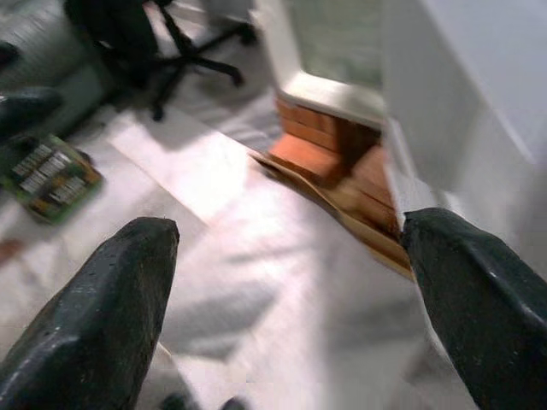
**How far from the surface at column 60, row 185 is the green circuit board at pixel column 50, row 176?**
It comes to 4.3 cm.

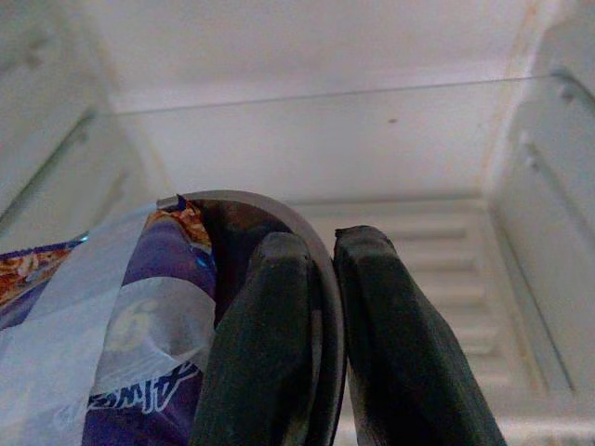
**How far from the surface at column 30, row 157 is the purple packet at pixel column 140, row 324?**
It comes to 20.1 cm.

